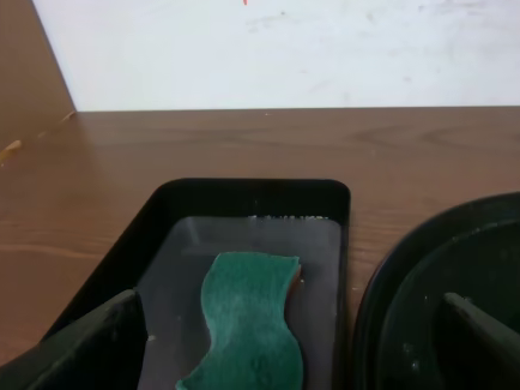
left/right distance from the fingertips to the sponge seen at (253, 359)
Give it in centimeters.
Around 2.0 cm to the left.

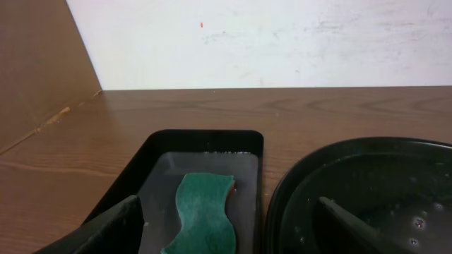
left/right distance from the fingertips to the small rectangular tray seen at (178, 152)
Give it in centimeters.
Around 8.6 cm to the left.

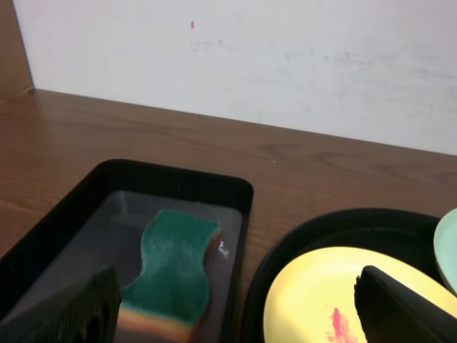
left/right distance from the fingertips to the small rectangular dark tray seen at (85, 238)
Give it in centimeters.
Around 15.9 cm to the left.

